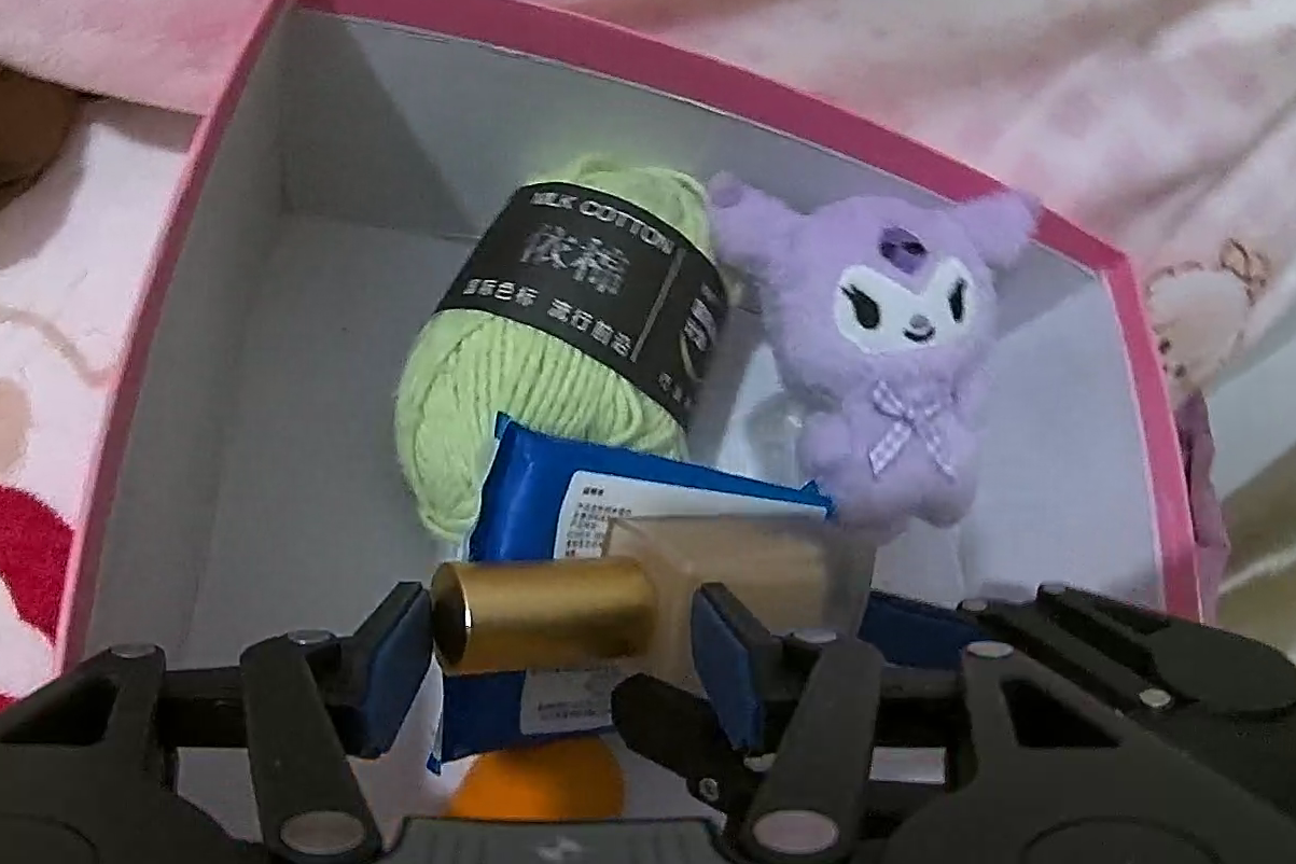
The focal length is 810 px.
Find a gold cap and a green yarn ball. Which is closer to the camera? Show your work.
Gold cap: pixel (546, 627), depth ~ 15.1 cm
Green yarn ball: pixel (546, 352), depth ~ 18.5 cm
Compare the depths: 15.1 < 18.5
Closer to the camera: gold cap
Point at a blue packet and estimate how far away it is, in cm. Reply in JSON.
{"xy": [612, 503], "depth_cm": 18.2}
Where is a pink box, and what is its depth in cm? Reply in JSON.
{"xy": [191, 197], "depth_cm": 13.3}
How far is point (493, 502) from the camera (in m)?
0.180
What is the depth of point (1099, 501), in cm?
23.0
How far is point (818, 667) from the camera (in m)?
0.092
